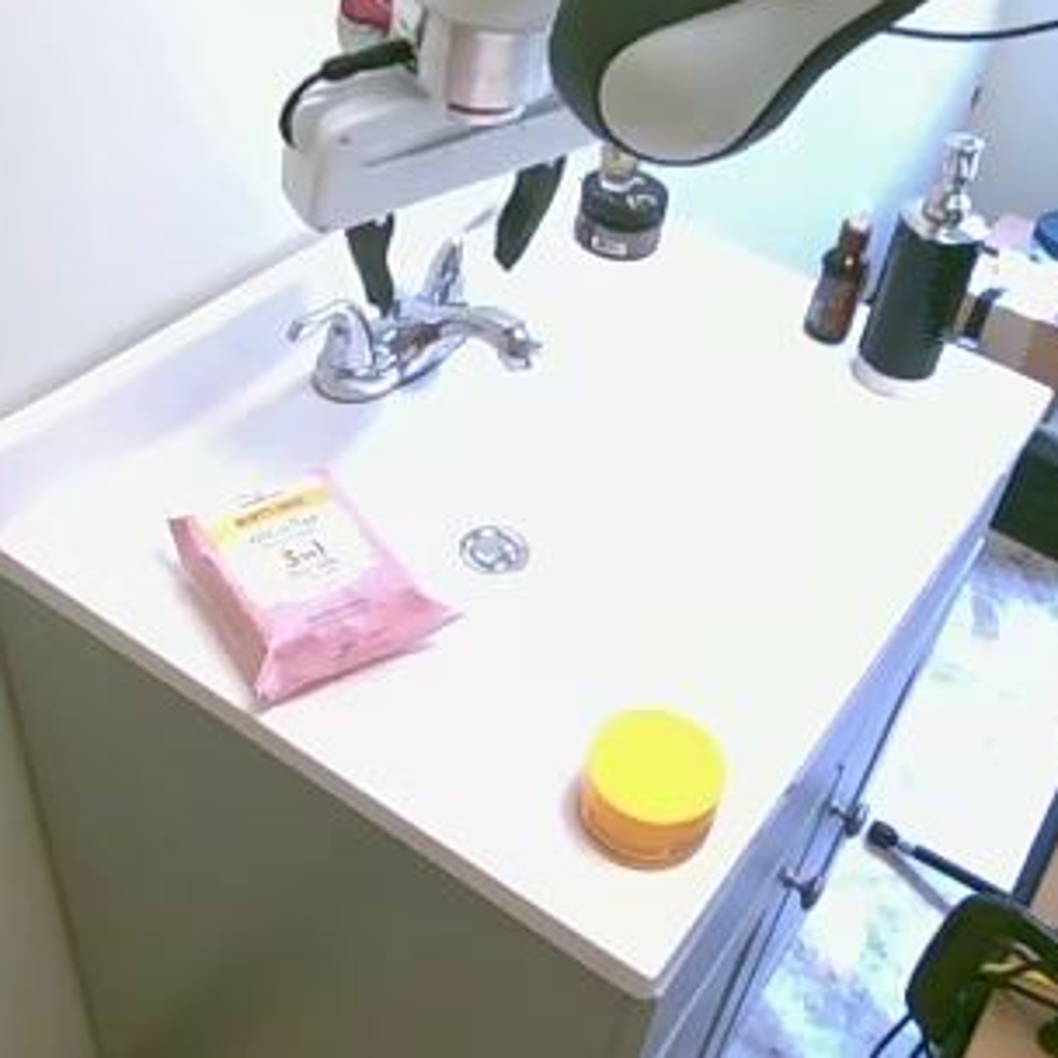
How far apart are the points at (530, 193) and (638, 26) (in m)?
0.273
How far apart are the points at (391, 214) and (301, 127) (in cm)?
8.8
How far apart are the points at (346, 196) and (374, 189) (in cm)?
1.6
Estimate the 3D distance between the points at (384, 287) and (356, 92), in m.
0.147
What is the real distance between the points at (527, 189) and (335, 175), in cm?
14.4
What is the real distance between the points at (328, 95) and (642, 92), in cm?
18.6
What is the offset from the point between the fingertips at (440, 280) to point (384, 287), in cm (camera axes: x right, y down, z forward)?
-2.7, 1.2, -4.7
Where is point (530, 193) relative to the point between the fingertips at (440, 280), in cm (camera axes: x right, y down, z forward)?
5.6, -4.3, -4.2
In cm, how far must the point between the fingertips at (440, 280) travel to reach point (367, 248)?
8.4
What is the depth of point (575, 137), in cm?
76.3
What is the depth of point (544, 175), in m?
0.789
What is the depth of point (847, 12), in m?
0.520
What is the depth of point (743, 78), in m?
0.537
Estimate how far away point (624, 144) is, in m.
0.565
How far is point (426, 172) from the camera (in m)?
0.716
